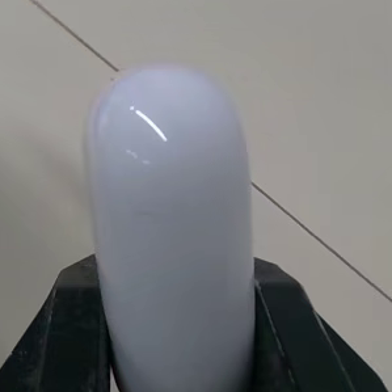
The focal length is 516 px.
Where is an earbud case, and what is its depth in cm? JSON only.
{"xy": [169, 203], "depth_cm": 6.3}
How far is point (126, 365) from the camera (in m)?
0.069
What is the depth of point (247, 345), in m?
0.070
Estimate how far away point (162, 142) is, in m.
0.063
